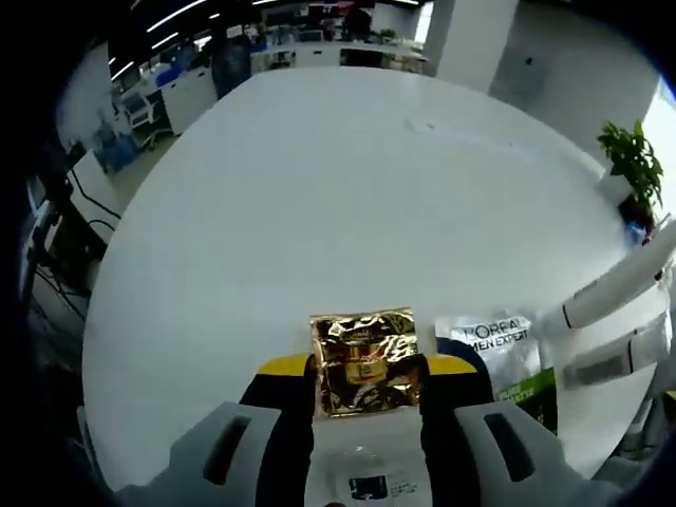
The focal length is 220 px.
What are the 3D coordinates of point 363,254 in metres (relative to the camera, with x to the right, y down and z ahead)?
(0.003, -0.005, 0.175)

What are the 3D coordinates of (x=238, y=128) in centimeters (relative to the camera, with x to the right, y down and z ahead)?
(-20.0, -21.8, 28.1)

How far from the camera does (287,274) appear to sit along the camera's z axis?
6.32 inches

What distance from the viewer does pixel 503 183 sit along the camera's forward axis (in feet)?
0.845

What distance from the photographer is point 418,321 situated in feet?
0.491

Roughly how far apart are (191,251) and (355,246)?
0.496 feet

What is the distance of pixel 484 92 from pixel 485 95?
1.885 metres

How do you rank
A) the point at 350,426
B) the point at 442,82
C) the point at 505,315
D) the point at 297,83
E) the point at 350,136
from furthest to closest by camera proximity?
1. the point at 442,82
2. the point at 297,83
3. the point at 350,136
4. the point at 505,315
5. the point at 350,426

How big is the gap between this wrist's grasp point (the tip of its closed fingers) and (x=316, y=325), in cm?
2.6

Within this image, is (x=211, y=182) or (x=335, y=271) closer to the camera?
(x=335, y=271)

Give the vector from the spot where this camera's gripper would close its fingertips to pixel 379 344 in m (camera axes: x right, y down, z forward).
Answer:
(0.015, 0.000, 0.001)

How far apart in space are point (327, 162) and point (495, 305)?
0.225 meters

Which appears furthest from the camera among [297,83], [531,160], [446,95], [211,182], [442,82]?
[442,82]

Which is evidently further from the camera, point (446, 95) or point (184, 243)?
point (446, 95)

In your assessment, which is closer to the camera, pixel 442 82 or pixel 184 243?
pixel 184 243

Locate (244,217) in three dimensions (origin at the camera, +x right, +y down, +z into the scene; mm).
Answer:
(-107, -40, 185)

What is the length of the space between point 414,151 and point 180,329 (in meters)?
0.322

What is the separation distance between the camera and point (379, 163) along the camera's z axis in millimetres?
241

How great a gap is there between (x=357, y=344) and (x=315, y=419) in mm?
57

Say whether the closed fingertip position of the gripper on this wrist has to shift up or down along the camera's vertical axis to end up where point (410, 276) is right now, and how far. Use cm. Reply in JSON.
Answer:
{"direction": "up", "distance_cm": 3.8}

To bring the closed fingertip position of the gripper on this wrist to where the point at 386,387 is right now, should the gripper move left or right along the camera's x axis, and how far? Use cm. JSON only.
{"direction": "right", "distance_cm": 1.8}

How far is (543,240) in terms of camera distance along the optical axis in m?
0.209

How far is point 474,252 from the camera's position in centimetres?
18.6

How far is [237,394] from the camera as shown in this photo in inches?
4.40

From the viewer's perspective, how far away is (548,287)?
0.174m

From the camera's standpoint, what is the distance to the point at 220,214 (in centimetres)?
18.5

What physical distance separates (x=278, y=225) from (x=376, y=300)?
0.104 m
